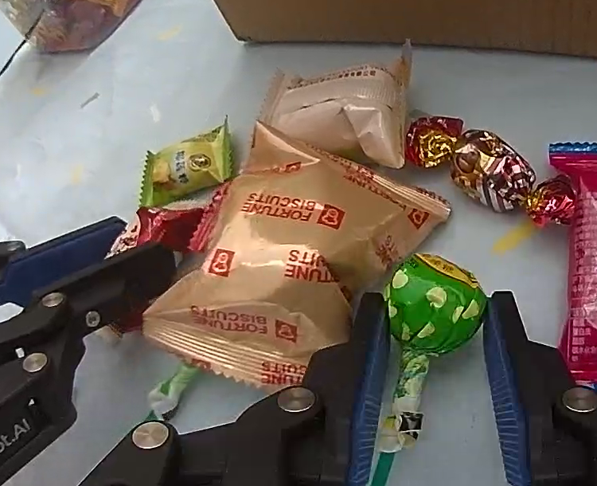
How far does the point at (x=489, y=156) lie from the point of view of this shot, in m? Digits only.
0.13
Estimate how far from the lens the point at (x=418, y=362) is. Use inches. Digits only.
4
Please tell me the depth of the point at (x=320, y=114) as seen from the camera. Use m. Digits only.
0.15
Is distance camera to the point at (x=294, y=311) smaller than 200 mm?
yes
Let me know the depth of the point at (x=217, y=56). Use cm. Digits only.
23
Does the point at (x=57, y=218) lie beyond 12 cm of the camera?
yes
